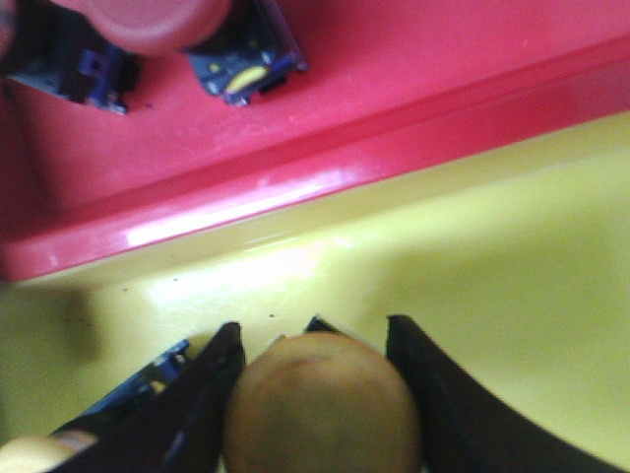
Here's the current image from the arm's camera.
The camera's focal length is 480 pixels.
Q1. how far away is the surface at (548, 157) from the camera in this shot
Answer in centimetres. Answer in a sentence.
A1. From where the picture was taken, the surface at (548, 157) is about 16.0 cm away.

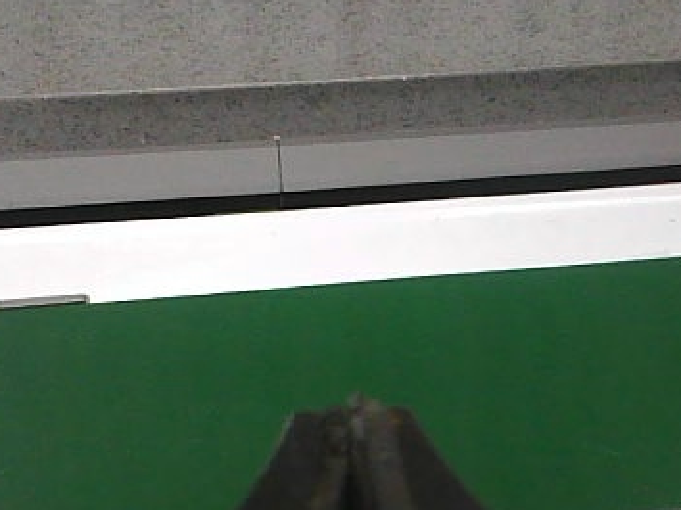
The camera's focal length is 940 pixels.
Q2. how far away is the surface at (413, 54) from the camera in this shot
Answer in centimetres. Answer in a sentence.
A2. From where the picture was taken, the surface at (413, 54) is about 60.6 cm away.

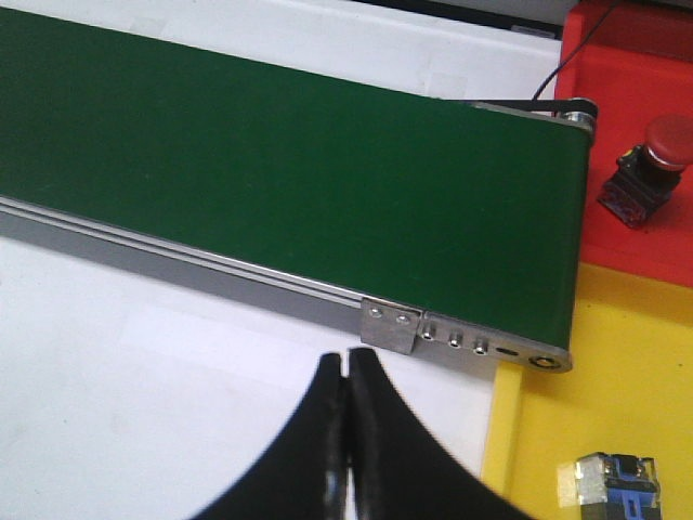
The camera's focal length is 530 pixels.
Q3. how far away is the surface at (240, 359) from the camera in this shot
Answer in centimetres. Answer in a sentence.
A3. From where the picture was taken, the surface at (240, 359) is about 34.9 cm away.

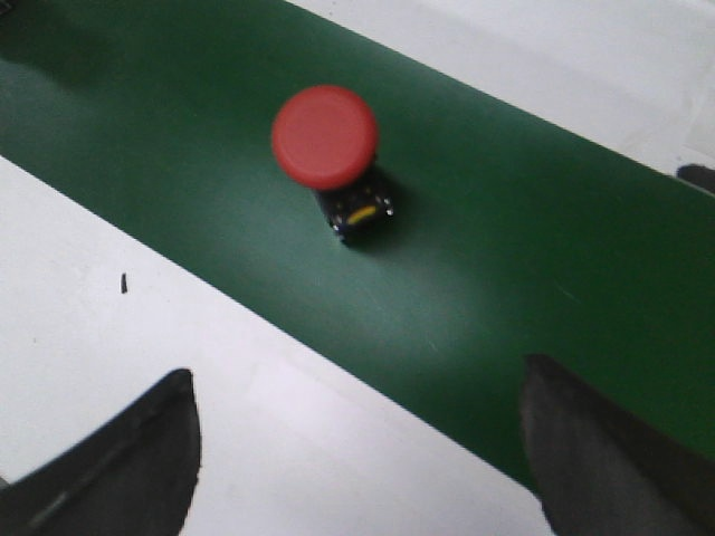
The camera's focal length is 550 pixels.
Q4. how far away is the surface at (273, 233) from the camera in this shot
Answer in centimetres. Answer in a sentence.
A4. From where the picture was taken, the surface at (273, 233) is about 26.0 cm away.

